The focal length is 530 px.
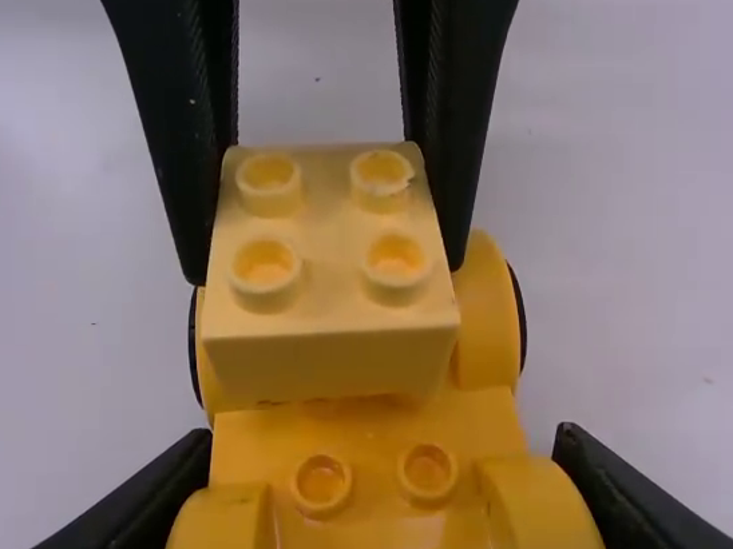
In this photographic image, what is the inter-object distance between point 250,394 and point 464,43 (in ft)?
0.190

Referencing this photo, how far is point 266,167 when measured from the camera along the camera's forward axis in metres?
0.080

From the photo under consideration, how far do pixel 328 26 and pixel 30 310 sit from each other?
0.156 meters

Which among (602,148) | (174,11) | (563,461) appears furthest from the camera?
(602,148)

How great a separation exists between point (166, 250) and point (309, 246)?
0.264 ft

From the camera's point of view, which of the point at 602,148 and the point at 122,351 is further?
the point at 602,148

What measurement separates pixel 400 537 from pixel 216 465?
0.031 metres

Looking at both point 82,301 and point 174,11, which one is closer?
point 174,11

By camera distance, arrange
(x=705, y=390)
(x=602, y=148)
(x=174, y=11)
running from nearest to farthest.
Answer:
(x=174, y=11) < (x=705, y=390) < (x=602, y=148)

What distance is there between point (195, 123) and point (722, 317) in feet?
0.408

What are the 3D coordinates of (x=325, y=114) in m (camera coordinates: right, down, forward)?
(-0.014, -0.054, 0.177)

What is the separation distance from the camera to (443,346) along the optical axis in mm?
71

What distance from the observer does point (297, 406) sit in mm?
89

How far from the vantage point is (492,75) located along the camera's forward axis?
7.2 cm

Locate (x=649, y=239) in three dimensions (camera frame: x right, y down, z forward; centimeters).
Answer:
(7.6, -0.9, 13.9)

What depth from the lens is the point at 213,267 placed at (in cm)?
7.2

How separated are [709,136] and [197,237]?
167mm

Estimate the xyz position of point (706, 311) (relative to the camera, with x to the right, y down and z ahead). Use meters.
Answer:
(0.082, 0.009, 0.124)

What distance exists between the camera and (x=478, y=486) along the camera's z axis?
80 millimetres

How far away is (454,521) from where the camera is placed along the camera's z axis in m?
0.077

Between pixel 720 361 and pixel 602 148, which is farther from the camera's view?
pixel 602 148

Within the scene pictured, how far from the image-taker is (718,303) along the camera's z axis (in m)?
0.125

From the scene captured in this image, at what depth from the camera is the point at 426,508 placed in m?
0.078
